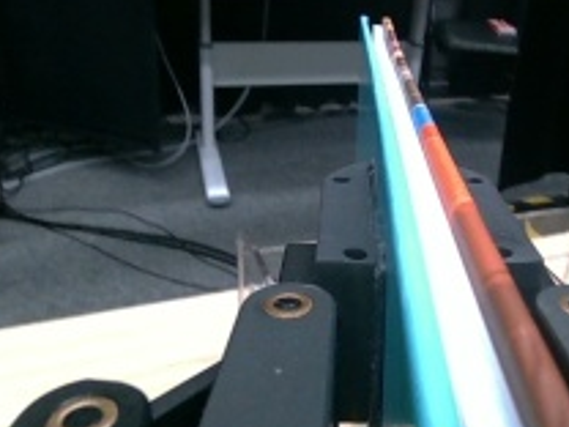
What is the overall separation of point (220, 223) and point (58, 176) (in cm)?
59.1

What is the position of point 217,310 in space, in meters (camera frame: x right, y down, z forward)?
(-0.051, 0.075, 0.479)

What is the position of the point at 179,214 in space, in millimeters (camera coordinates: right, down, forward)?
(-306, 2, 1818)

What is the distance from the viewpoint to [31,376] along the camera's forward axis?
1.372ft

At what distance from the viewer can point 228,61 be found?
81.68 inches

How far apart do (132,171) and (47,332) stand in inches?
64.69

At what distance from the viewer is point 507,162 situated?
1.728 metres

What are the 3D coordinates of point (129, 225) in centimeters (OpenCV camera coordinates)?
(-43.1, 3.3, 175.3)

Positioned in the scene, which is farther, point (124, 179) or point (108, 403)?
point (124, 179)

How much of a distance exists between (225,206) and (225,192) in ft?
0.141

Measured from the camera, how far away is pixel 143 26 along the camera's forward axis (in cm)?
177.4

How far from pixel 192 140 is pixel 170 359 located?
1.874m

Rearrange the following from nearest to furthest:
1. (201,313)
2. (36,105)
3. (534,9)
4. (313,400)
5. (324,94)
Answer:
(313,400) → (201,313) → (534,9) → (36,105) → (324,94)

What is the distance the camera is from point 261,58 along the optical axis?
209.4 cm

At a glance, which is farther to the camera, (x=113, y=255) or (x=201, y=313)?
(x=113, y=255)

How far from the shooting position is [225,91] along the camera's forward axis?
2.258 meters

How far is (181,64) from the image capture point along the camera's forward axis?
85.82 inches

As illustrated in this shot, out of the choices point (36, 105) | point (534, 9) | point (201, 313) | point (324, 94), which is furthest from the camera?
point (324, 94)

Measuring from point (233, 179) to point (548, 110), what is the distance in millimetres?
1021

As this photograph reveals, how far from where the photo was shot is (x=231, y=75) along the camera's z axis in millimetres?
2096

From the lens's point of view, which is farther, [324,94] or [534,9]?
[324,94]

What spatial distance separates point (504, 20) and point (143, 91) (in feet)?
5.004

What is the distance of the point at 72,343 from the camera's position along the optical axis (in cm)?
44.4
